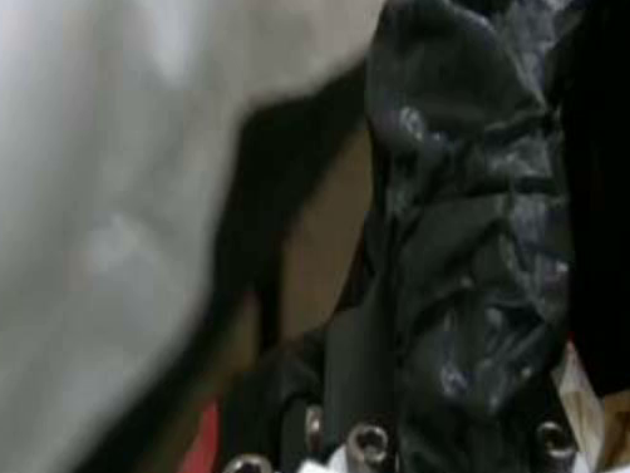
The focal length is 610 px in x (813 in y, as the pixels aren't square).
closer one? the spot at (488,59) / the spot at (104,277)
The spot at (488,59)

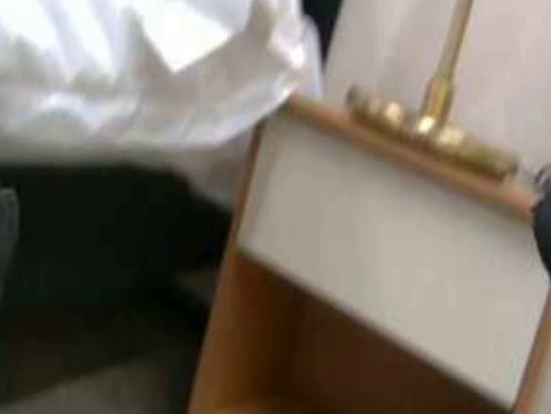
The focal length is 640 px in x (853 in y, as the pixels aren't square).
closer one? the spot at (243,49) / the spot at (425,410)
The spot at (243,49)

